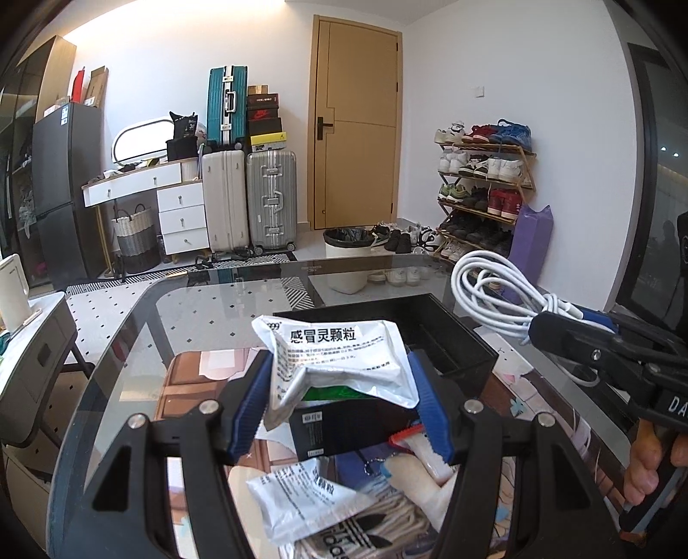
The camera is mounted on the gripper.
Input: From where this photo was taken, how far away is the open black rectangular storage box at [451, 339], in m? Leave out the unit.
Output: 0.251
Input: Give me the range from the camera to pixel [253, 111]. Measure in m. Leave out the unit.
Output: 1.530
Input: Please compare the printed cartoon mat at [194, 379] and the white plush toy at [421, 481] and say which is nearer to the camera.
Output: white plush toy
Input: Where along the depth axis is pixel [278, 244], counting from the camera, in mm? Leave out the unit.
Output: 1875
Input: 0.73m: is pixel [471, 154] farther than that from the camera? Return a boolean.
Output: true
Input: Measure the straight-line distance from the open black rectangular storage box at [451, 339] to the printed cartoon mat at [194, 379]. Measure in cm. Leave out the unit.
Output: 28.2
